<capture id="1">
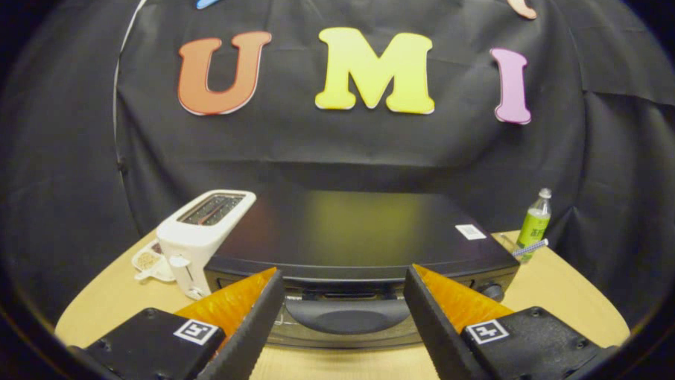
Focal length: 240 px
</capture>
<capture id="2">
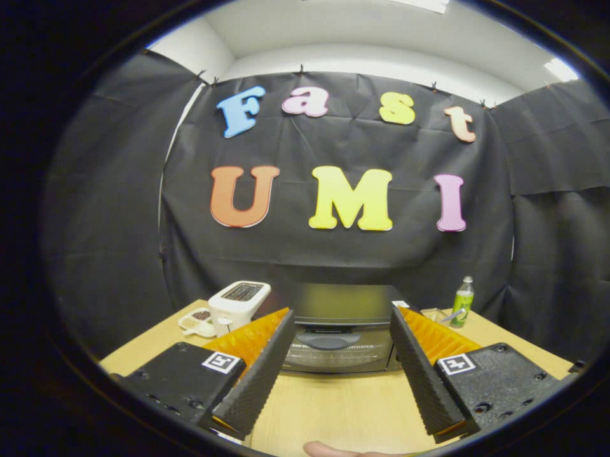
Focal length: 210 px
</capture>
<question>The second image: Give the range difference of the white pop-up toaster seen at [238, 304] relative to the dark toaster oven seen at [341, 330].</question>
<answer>About 12.3 cm.</answer>
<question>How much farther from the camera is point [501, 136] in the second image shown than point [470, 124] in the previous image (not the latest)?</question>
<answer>9.8 cm.</answer>
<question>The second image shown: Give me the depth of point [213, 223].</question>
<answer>About 81.4 cm.</answer>
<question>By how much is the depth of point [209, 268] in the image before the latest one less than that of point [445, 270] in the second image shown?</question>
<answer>53.6 cm.</answer>
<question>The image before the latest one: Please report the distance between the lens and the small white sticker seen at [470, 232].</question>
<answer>About 26.0 cm.</answer>
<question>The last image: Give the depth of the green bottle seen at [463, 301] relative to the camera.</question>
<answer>About 43.8 cm.</answer>
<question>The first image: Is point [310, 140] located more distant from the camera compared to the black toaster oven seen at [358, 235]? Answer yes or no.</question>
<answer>Yes.</answer>
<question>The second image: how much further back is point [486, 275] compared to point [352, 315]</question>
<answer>About 34.7 cm.</answer>
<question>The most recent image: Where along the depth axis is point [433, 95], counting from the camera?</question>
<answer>About 86.2 cm.</answer>
